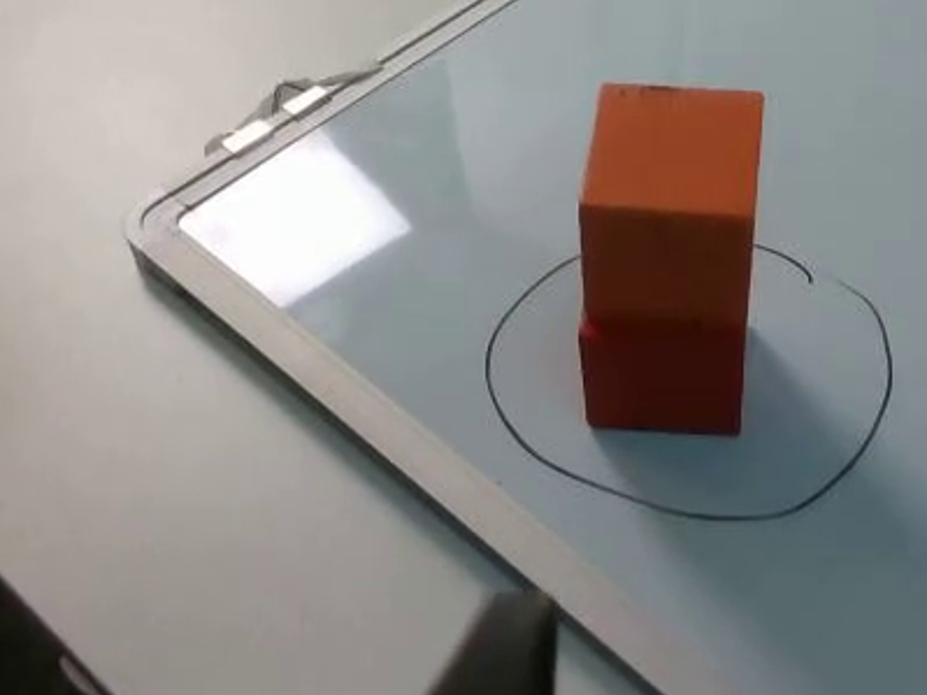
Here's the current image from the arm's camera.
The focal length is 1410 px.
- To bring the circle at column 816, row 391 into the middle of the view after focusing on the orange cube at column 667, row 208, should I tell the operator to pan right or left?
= right
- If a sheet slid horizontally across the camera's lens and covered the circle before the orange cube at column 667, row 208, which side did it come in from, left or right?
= right
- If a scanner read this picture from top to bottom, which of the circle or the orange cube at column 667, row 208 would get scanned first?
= the orange cube
